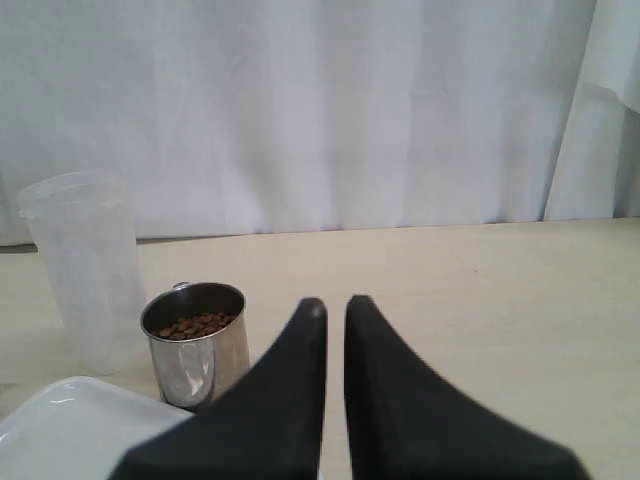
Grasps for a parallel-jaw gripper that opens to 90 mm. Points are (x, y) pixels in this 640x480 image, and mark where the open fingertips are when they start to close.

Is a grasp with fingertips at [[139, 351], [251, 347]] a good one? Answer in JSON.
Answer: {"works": true}

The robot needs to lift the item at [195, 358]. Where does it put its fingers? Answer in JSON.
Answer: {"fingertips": [[142, 344], [252, 340]]}

